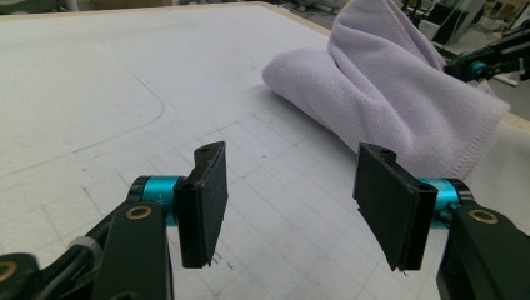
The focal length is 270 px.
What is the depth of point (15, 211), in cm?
13.4
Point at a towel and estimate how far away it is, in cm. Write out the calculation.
Pixel: (400, 94)
Edges: (329, 43), (480, 156)
Apparent span = √((480 - 329)² + (156 - 43)²) = 189 px
Physical span ≈ 15.2 cm
Depth = focal length × physical span / apparent span = 270 × 15.2 / 189 = 21.7 cm
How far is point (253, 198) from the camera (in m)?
0.169
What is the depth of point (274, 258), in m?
0.142
